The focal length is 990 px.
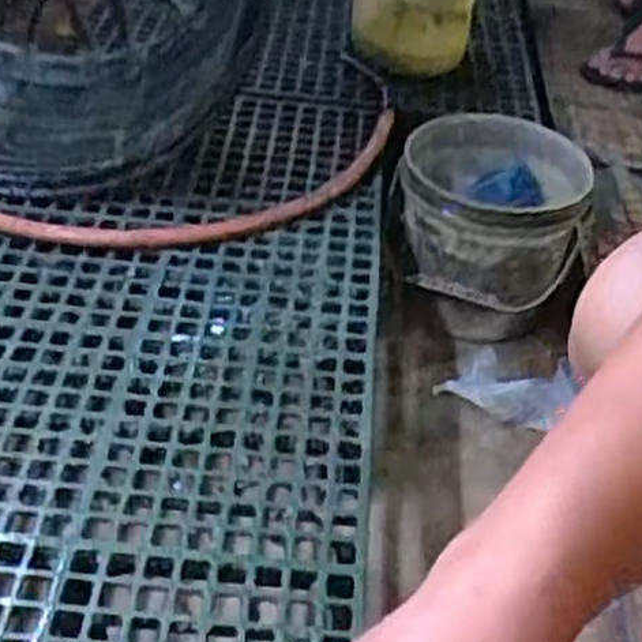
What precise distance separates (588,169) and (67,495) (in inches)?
27.62

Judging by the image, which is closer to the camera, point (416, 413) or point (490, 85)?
point (416, 413)

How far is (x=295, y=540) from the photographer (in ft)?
2.325

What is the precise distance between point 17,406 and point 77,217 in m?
0.289

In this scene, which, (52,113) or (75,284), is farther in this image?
(52,113)

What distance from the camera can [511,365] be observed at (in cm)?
107.6

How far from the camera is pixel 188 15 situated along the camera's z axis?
1.092 m

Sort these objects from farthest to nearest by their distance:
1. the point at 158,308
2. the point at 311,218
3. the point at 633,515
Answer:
the point at 311,218
the point at 158,308
the point at 633,515

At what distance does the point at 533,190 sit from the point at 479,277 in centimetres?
15.1

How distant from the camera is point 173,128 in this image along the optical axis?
3.303 ft

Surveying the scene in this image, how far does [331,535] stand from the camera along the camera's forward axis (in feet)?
2.357

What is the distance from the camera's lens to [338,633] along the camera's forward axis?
64.9 centimetres

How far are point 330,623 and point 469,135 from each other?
0.659 meters

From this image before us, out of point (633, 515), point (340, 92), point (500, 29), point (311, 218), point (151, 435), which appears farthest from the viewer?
point (500, 29)

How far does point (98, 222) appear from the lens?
1.012 m

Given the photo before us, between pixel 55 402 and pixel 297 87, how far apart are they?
0.599 metres

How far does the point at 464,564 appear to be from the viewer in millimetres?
307

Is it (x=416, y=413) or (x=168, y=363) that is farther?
(x=416, y=413)

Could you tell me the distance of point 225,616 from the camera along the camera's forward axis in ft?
2.190

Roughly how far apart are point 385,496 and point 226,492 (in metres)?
0.251

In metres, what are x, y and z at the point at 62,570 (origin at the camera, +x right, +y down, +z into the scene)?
(-0.176, 0.170, 0.670)

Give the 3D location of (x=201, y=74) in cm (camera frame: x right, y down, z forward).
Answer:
(-13.5, -27.8, 112.9)

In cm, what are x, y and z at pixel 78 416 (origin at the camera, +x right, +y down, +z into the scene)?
(-19.2, 7.6, 78.5)
